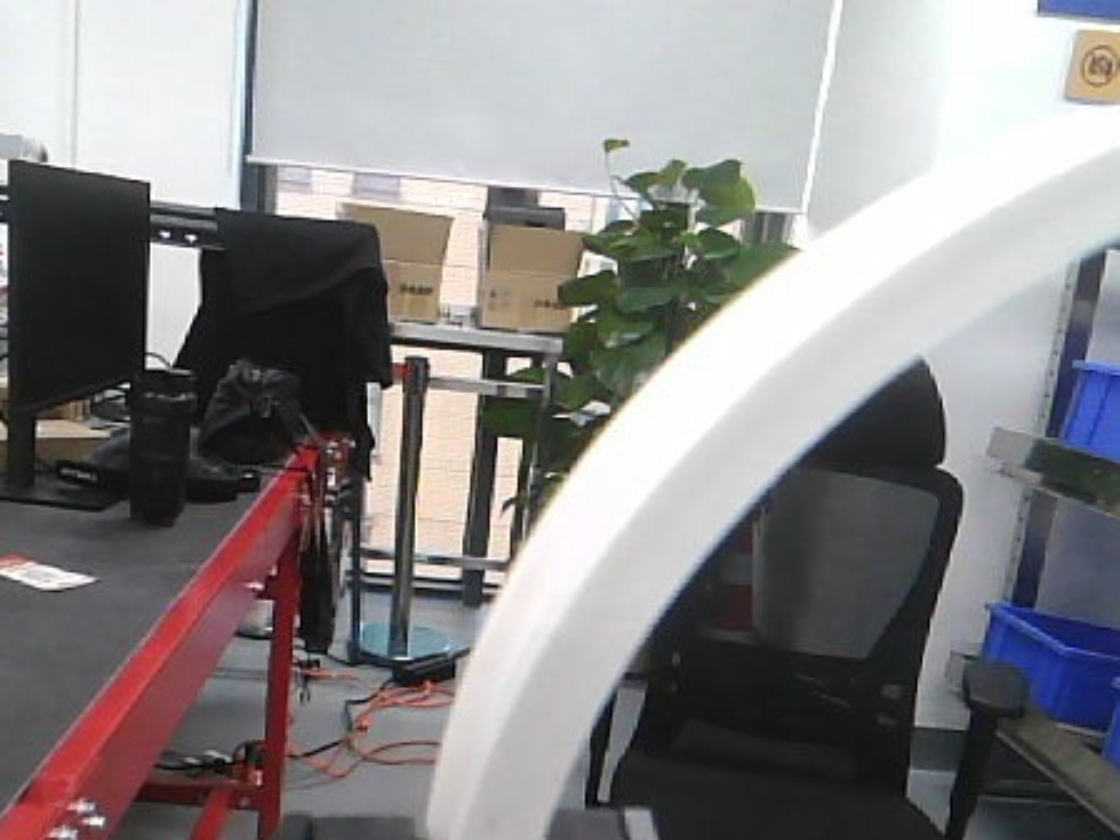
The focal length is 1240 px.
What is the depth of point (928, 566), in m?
1.950
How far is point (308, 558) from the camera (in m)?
2.217
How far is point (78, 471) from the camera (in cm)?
185.5
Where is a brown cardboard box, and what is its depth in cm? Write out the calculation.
Position in the image: (528, 261)
Edges: (483, 276), (561, 280)
Apparent span = √((561 − 483)² + (280 − 276)²) = 78 px
Physical span ≈ 20.8 cm
Distance = focal length × physical span / apparent span = 1240 × 20.8 / 78 = 330.7 cm
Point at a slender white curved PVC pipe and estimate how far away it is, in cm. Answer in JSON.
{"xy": [773, 373], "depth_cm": 8.1}
